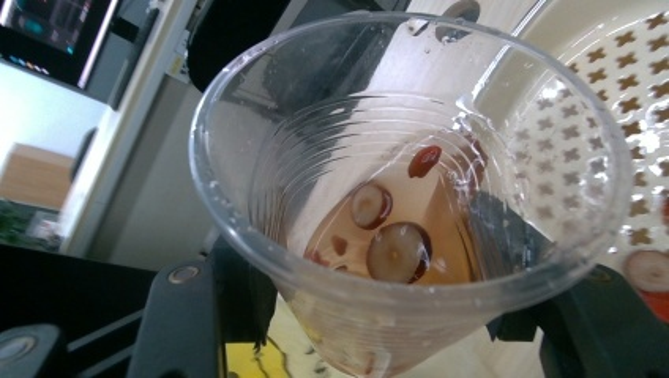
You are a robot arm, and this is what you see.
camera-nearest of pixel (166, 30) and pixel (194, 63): Pixel (194, 63)
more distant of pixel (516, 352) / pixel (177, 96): Pixel (177, 96)
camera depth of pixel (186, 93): 130 centimetres
